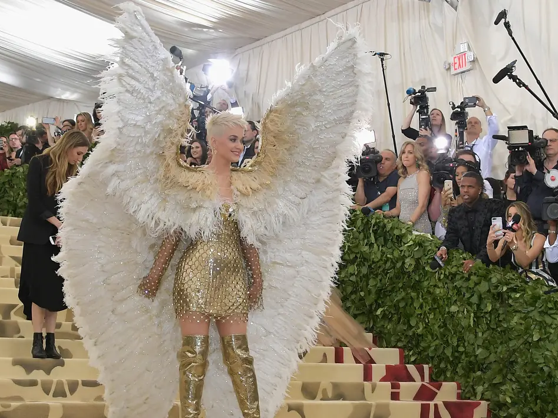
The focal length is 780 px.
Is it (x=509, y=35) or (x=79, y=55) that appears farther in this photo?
(x=79, y=55)

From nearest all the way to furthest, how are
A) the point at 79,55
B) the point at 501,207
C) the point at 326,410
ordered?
the point at 326,410 → the point at 501,207 → the point at 79,55

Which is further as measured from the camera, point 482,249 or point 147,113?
point 482,249

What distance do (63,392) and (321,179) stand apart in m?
1.99

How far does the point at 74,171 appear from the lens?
490cm

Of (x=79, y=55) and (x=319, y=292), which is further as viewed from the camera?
(x=79, y=55)

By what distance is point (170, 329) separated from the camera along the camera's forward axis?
4030mm

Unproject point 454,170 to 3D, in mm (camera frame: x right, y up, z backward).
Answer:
(1464, 322, -6449)

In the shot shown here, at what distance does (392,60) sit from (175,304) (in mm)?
7731

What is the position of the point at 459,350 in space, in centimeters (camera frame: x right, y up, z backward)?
(131, -103, -562)

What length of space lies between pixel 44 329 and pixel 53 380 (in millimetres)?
753

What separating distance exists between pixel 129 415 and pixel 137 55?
176cm

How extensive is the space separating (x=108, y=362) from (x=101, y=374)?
2.9 inches

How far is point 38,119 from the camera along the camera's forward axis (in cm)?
1819

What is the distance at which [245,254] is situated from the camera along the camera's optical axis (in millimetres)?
3922

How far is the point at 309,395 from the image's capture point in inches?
205

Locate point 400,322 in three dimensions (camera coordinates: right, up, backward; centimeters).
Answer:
(99, -93, -631)

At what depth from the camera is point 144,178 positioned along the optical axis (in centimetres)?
372

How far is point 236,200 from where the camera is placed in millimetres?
3849

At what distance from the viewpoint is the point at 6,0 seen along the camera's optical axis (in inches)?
472

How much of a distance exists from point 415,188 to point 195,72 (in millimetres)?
8641

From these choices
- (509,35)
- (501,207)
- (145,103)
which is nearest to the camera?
(145,103)

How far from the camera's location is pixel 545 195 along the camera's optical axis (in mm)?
6260
